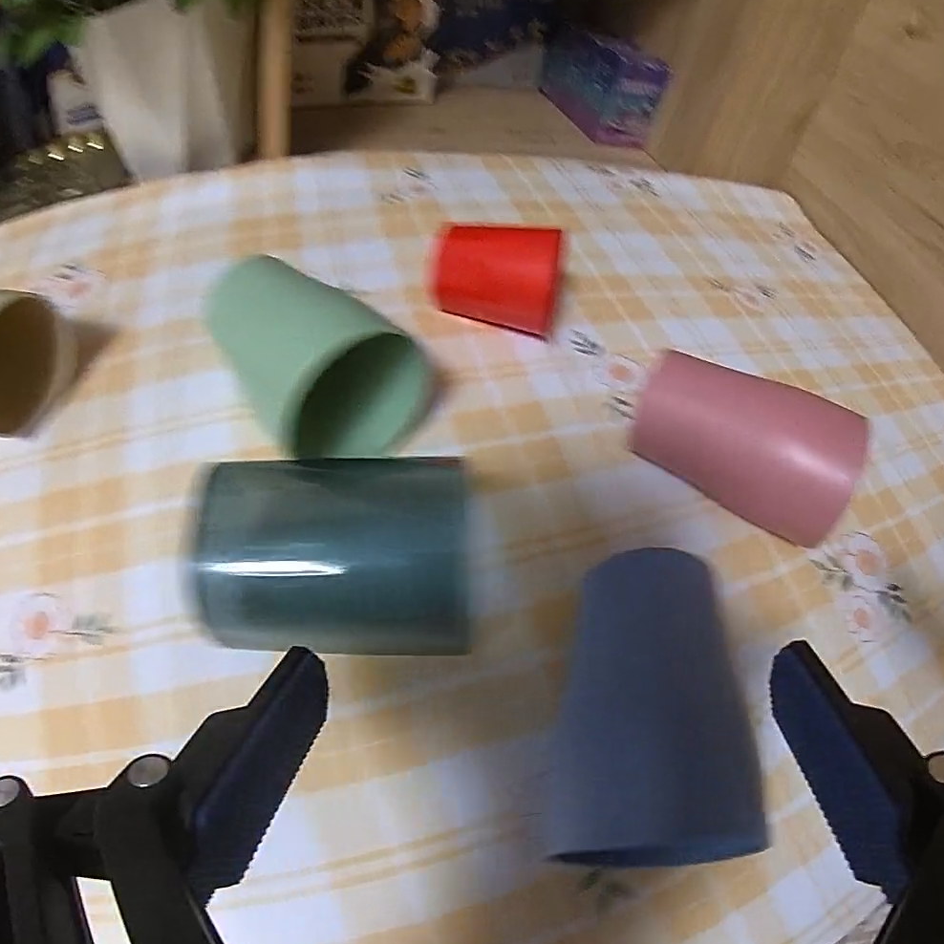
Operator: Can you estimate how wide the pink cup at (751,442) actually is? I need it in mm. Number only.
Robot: 63
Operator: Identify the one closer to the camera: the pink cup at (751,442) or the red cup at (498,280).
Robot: pink cup
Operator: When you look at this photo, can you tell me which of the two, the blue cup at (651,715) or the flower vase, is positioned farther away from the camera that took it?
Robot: flower vase
